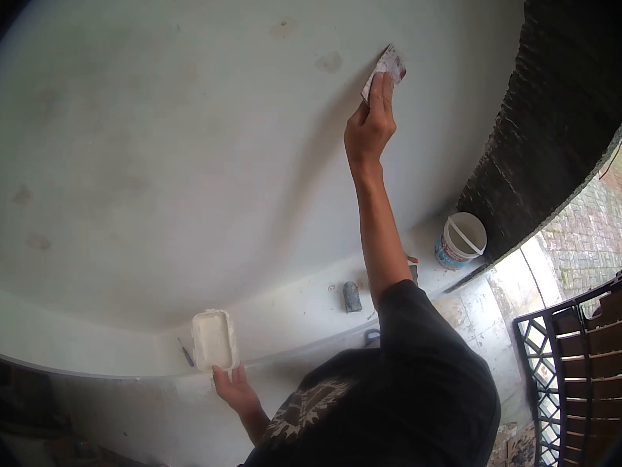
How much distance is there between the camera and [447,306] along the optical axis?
1.323 meters

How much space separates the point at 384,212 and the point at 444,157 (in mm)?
826

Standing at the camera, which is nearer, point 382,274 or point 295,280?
point 382,274

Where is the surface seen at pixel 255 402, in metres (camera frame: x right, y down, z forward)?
(-0.114, 0.349, 0.396)

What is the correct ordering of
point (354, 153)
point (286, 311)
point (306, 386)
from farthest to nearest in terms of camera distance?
1. point (286, 311)
2. point (306, 386)
3. point (354, 153)

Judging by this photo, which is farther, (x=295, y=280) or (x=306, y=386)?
(x=295, y=280)

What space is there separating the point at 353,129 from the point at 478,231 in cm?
71.6

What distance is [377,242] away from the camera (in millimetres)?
372

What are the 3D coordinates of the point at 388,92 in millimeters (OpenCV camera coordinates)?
(117, -214, 302)

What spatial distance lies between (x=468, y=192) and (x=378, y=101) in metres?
0.794

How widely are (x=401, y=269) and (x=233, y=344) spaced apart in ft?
1.204

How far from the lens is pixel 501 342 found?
3.629 ft

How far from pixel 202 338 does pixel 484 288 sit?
5.543 ft

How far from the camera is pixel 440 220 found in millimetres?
990

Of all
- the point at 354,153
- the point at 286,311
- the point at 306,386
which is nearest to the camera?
the point at 354,153

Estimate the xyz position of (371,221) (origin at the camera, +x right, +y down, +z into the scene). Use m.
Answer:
(0.095, -0.019, 0.371)

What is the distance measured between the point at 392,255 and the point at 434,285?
0.660 metres

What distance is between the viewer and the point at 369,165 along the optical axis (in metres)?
0.346

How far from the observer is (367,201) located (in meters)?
0.367

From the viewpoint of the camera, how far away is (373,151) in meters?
0.333

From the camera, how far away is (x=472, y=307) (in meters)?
1.264

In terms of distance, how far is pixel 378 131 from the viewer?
302 millimetres
